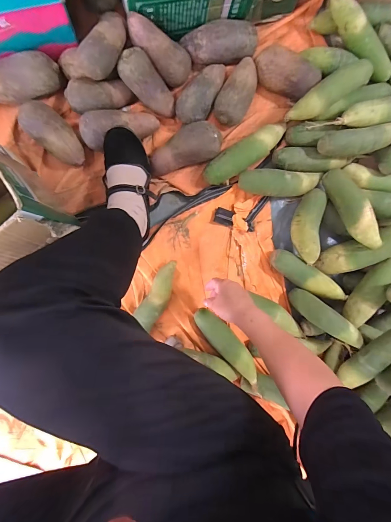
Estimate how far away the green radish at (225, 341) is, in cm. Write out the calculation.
Endpoints: (196, 311), (256, 381)
True size ~ 21.3 cm
Size in the image = sqrt((256 - 196)**2 + (381 - 311)**2) = 92 px
Focal length ~ 280 px
Depth = focal length * true size / size in the image = 280 * 21.3 / 92 = 64.8 cm
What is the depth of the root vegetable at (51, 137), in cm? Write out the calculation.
Endpoints: (19, 105), (85, 159)
True size ~ 17.0 cm
Size in the image = sqrt((85 - 19)**2 + (159 - 105)**2) = 85 px
Depth = focal length * true size / size in the image = 280 * 17.0 / 85 = 56.0 cm
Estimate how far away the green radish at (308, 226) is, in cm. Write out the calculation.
Endpoints: (316, 187), (306, 263)
True size ~ 17.2 cm
Size in the image = sqrt((316 - 306)**2 + (263 - 187)**2) = 77 px
Depth = focal length * true size / size in the image = 280 * 17.2 / 77 = 62.5 cm
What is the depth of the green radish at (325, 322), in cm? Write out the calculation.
Endpoints: (289, 292), (362, 345)
True size ~ 20.3 cm
Size in the image = sqrt((362 - 289)**2 + (345 - 292)**2) = 90 px
Depth = focal length * true size / size in the image = 280 * 20.3 / 90 = 63.2 cm
